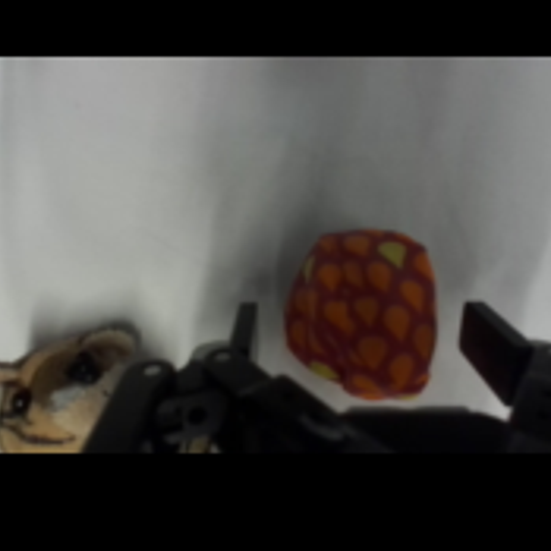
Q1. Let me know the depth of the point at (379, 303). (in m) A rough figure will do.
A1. ~0.14 m

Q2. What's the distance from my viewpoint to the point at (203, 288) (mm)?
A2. ~184 mm

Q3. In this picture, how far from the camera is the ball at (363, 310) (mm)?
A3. ~138 mm

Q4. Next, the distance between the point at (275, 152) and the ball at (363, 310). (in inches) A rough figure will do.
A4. ~3 in

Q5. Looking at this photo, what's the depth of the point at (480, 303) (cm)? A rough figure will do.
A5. ~14 cm

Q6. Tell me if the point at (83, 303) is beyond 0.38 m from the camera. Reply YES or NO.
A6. NO

